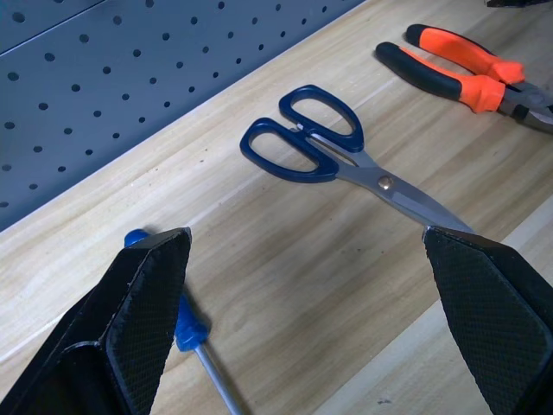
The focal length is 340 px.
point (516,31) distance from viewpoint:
28 centimetres.
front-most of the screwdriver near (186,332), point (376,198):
The screwdriver near (186,332).
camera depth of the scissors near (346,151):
24 centimetres.
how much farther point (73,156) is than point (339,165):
5 centimetres.
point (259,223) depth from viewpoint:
23 centimetres.
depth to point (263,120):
26 centimetres.
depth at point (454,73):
26 centimetres.
